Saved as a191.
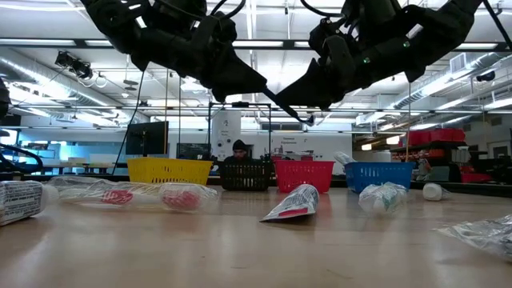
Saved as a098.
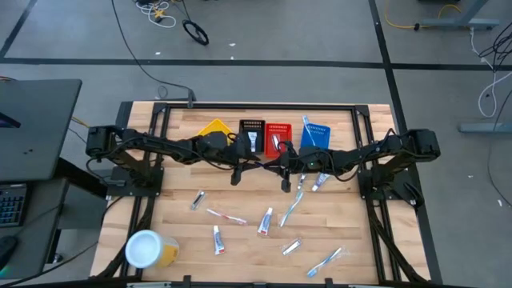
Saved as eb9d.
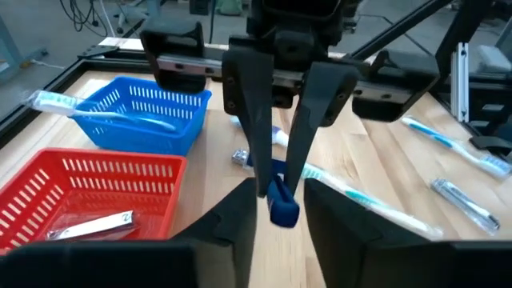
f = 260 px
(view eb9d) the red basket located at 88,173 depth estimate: 281mm.
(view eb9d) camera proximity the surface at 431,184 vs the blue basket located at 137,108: The surface at 431,184.
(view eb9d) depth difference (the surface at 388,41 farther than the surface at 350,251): 424mm.
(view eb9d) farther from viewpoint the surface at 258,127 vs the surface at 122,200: The surface at 122,200.
